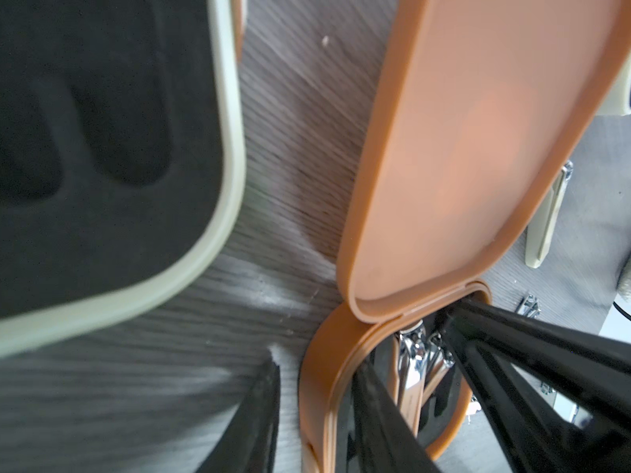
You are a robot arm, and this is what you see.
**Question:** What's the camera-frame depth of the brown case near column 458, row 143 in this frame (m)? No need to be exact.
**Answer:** Estimated at 0.07 metres.

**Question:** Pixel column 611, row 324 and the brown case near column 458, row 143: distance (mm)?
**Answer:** ~785 millimetres

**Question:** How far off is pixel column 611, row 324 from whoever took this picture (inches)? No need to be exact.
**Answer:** Pixel column 611, row 324 sits about 22 inches away.

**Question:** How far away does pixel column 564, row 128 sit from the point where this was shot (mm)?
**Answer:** I'd say 97 millimetres.

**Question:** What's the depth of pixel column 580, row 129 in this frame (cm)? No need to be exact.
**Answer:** That's 10 centimetres.

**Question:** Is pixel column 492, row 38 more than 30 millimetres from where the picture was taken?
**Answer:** Yes

